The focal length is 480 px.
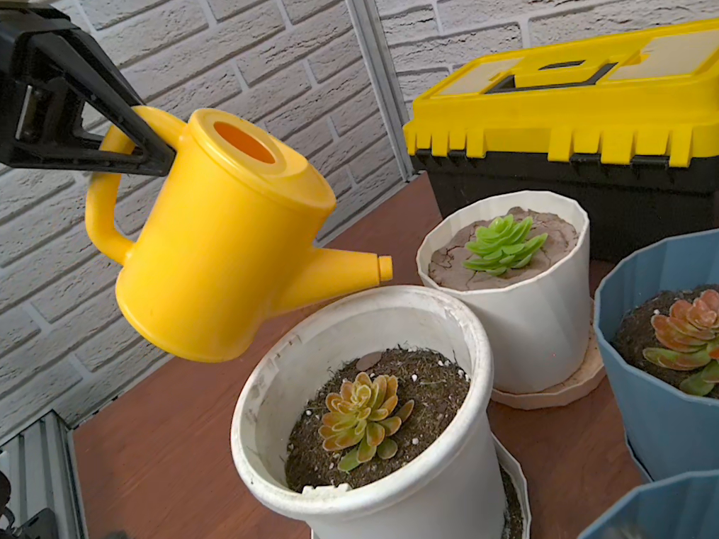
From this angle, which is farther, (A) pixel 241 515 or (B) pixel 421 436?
(A) pixel 241 515

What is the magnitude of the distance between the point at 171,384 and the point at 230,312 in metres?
0.42

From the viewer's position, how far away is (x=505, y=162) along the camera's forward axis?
49.7 cm

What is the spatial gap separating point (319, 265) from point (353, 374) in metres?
0.10

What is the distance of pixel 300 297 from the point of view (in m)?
0.32

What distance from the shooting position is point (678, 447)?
0.784ft

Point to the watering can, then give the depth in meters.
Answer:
[224, 244], 0.267 meters

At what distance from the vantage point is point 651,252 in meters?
0.31

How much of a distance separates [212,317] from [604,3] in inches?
21.43

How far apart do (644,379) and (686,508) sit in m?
0.06

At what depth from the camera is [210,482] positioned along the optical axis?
0.48 m

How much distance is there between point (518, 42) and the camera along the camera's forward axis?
657mm

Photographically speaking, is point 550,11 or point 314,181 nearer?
point 314,181

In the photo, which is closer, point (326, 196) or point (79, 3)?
point (326, 196)

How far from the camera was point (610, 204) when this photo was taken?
0.45 metres

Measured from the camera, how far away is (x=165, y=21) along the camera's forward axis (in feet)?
2.30

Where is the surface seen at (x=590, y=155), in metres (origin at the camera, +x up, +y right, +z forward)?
(0.094, 0.206, 0.423)

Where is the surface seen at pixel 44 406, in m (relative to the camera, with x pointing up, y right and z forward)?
(-0.189, -0.459, 0.705)
